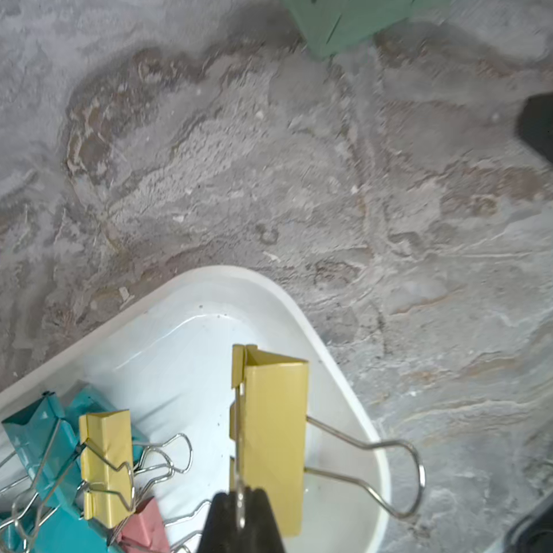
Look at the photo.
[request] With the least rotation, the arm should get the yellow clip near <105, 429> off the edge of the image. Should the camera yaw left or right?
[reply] right
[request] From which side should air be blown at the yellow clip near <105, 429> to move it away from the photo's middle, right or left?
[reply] right
